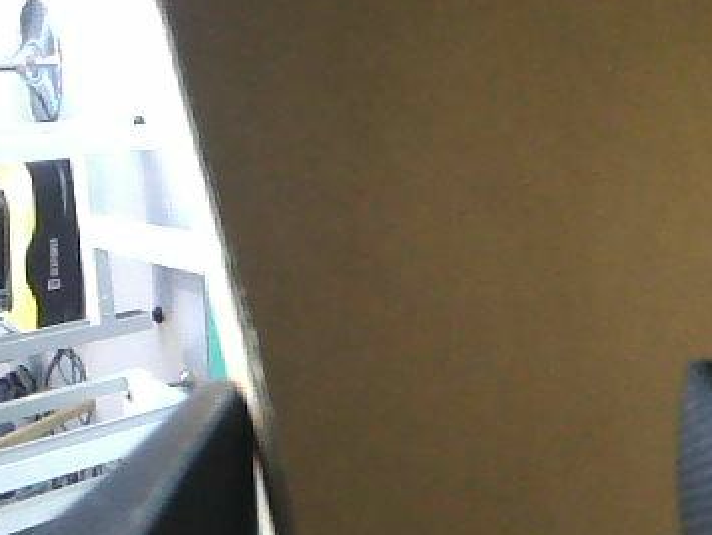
camera-to-spot at pixel (98,338) distance: 2.78 metres
deeper object, the spot at pixel (134,372) vs the spot at pixel (94,432): the spot at pixel (134,372)
estimated 3D distance, the spot at pixel (98,338) to the spot at pixel (12,112): 1.09 metres
depth diff the spot at pixel (12,112) - the spot at pixel (84,28): 0.56 metres
the spot at pixel (122,232) or the spot at pixel (62,374) nearer camera: the spot at pixel (122,232)
Distance (the spot at pixel (94,432), the spot at pixel (84,28)): 1.44 metres
